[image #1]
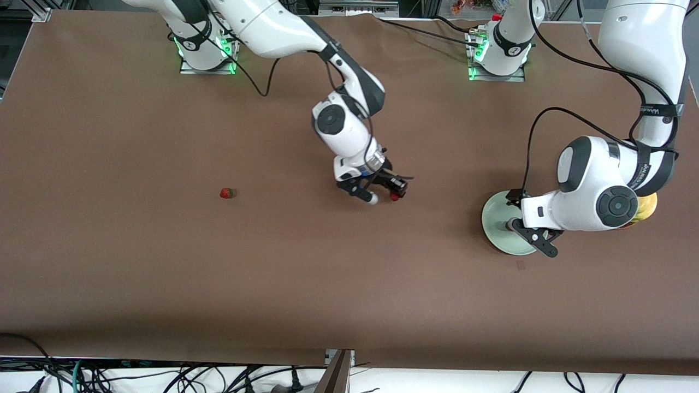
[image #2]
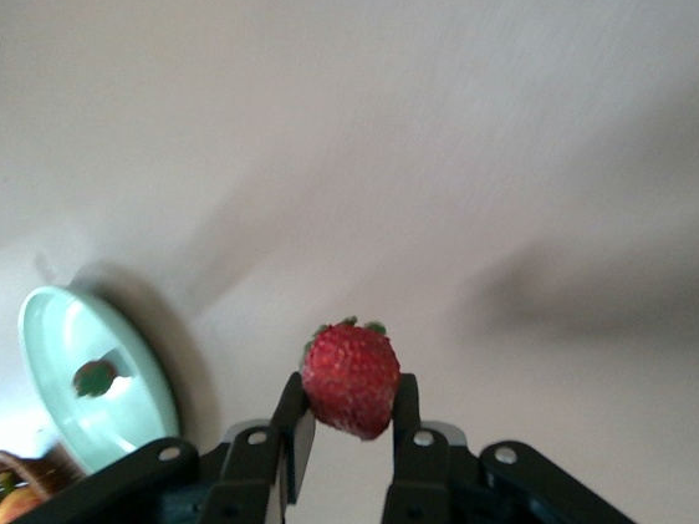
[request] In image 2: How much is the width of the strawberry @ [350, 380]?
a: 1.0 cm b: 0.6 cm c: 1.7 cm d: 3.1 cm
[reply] d
